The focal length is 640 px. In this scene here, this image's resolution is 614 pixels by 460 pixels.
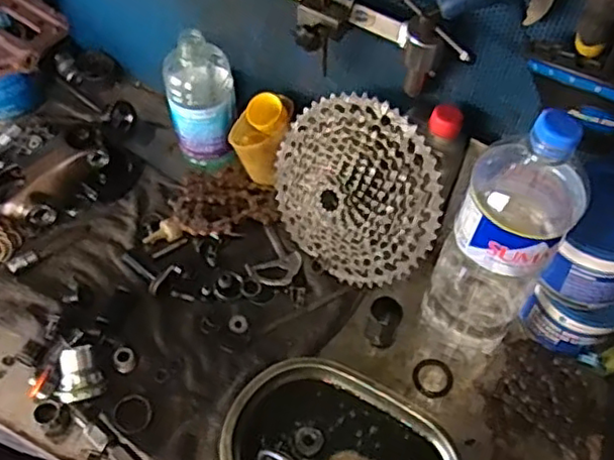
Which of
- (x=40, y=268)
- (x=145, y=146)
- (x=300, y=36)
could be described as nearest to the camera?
(x=300, y=36)

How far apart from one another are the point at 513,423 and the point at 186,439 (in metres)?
0.316

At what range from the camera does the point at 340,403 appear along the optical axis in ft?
2.042

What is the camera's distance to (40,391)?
597mm

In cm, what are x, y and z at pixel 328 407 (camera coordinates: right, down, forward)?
(2.1, 17.1, 62.2)

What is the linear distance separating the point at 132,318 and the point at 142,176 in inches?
7.75

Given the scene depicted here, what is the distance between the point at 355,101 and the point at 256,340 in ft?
0.858

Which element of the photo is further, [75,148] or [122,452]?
[75,148]

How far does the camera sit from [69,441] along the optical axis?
59.9 centimetres

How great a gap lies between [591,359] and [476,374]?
0.387 feet

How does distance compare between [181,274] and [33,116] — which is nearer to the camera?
[181,274]

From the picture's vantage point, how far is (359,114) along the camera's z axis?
63.6 centimetres

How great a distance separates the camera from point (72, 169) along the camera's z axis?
72.4cm

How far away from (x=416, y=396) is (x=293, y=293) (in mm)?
168

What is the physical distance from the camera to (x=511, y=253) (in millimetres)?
482

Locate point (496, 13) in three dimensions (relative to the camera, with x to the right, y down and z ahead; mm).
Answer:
(143, -164, 479)

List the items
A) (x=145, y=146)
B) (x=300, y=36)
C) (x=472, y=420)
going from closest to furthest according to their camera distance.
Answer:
(x=300, y=36)
(x=472, y=420)
(x=145, y=146)

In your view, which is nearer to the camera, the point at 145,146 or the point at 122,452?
the point at 122,452

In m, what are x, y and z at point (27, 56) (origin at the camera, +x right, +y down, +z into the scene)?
(-0.216, -0.134, 0.512)

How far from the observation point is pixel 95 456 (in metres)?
0.589

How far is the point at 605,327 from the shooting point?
614mm

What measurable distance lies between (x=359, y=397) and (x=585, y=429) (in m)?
0.223

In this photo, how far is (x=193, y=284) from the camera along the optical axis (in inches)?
26.96
